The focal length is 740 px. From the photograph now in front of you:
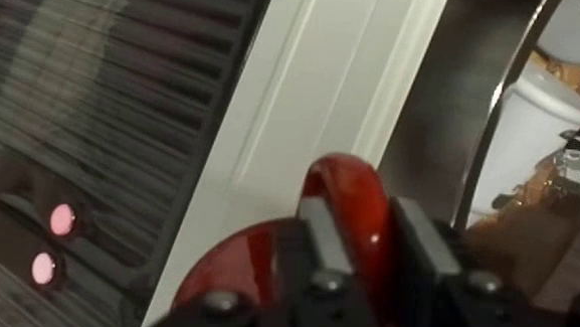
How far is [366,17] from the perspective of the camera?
10.80 inches

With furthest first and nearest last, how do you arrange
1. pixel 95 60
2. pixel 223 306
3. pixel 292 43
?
pixel 95 60, pixel 292 43, pixel 223 306

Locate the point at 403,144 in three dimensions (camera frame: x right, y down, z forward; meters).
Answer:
(0.042, -0.007, 0.282)

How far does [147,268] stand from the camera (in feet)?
1.02

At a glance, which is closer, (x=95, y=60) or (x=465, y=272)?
(x=465, y=272)

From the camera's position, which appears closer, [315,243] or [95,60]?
[315,243]

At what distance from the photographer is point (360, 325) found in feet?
0.38

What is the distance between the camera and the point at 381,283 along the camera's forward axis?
0.16 meters

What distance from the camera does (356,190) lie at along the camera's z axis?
167 mm

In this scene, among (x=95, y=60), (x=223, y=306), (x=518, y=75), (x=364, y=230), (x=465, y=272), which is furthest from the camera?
(x=95, y=60)

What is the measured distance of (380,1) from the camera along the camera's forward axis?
0.27 meters

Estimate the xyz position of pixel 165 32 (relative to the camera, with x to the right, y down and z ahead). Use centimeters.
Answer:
(-5.7, -5.9, 33.1)

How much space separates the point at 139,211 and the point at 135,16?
9.4 cm

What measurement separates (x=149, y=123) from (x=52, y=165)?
67 mm

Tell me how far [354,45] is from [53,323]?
19.1 centimetres

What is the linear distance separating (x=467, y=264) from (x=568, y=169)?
9.61 inches

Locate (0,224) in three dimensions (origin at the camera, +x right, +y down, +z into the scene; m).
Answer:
(-0.144, 0.030, 0.355)

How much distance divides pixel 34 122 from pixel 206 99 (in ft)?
0.38

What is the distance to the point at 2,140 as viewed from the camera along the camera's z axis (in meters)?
0.39

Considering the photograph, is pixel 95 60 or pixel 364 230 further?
pixel 95 60

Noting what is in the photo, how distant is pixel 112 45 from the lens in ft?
1.15

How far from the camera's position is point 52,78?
0.37 m

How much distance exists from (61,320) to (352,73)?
178 mm
